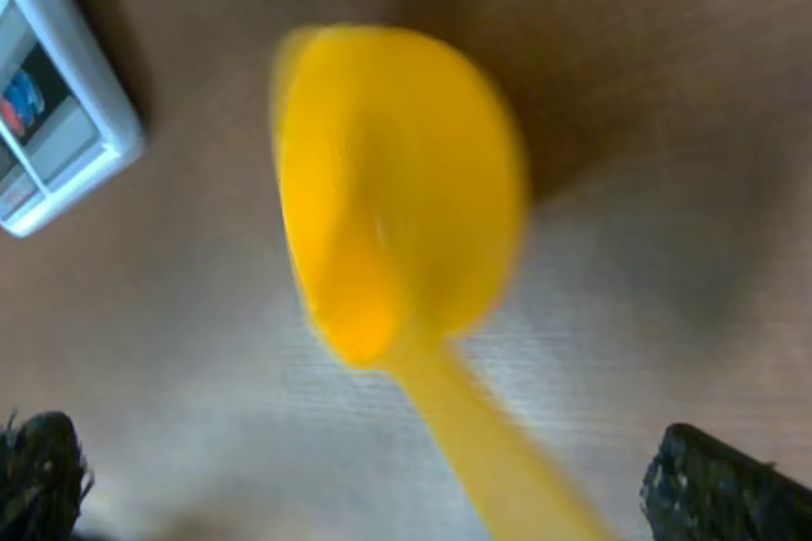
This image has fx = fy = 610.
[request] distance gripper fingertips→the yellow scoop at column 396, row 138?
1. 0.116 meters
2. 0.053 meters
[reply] 2. 0.053 meters
